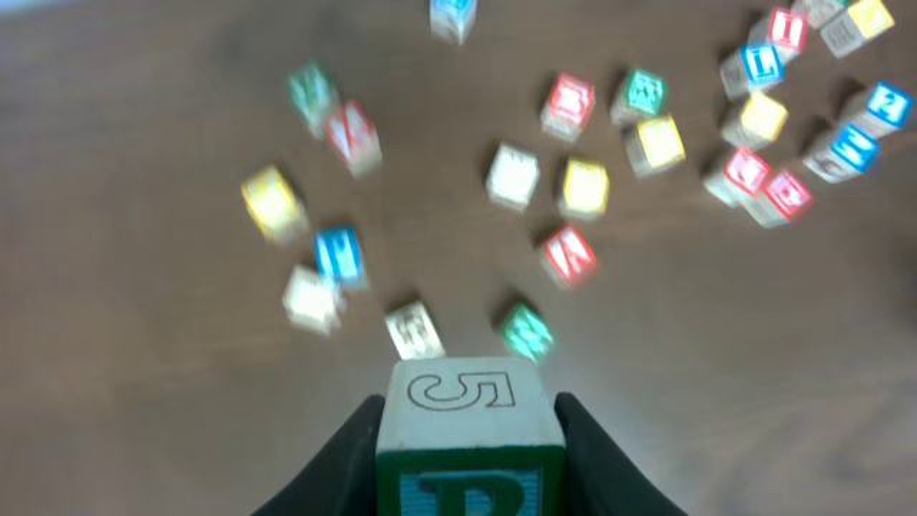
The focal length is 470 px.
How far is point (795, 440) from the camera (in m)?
0.367
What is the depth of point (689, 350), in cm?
37.2
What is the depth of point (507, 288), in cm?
37.1
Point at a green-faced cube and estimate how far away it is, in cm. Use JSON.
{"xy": [313, 93], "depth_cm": 35.2}
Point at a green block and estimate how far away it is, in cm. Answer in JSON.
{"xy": [526, 336], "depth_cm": 33.9}
